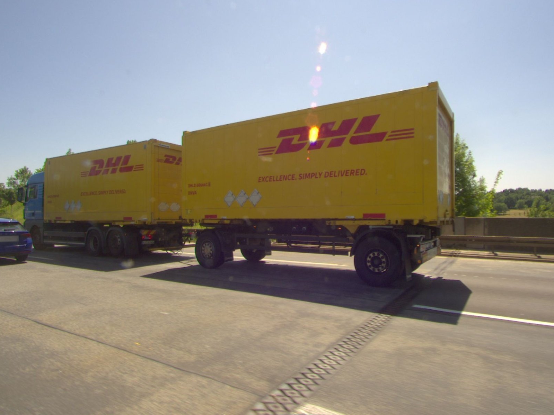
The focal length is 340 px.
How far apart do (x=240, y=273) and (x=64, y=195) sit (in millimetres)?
10135

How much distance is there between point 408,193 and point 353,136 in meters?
1.73

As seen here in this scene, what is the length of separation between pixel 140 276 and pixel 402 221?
6317 mm

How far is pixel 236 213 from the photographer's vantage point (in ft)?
30.9

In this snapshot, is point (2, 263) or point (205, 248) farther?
point (2, 263)

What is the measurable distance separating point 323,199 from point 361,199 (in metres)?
0.93

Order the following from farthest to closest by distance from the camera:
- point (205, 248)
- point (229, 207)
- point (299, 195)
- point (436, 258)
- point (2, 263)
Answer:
point (2, 263), point (205, 248), point (229, 207), point (299, 195), point (436, 258)

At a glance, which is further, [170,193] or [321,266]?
[170,193]

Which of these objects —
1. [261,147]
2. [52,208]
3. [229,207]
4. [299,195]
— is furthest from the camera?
[52,208]

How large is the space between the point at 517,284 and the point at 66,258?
13.8m

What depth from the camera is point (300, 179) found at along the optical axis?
827cm

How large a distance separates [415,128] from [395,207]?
1590mm

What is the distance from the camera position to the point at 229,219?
9650mm

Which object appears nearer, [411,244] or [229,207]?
[411,244]

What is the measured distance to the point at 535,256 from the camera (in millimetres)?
11414

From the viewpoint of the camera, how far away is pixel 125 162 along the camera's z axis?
1244cm

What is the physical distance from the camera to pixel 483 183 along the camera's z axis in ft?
56.6

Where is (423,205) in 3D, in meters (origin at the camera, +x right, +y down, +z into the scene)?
(2.91, -0.05, 6.60)

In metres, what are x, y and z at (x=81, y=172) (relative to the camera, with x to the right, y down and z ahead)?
(-7.73, -1.34, 14.07)

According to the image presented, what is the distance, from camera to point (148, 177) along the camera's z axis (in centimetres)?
1166

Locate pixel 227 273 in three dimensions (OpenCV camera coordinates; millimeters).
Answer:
(-1288, 1670, 9007)

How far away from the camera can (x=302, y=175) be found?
8.22m

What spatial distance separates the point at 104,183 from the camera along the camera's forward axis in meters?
13.2
